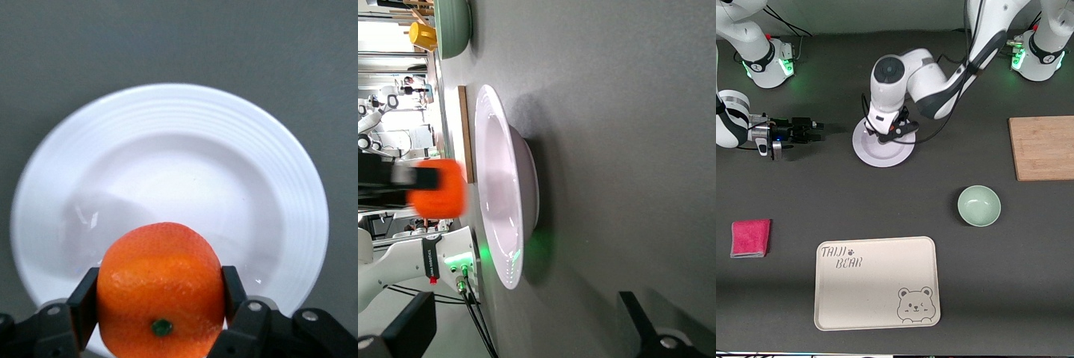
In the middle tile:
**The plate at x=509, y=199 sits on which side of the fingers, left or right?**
left

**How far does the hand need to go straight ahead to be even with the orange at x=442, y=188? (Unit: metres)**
0.137 metres

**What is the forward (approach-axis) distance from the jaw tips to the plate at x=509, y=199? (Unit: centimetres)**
21.3 centimetres

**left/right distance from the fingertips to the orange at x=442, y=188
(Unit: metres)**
left 0.081 metres

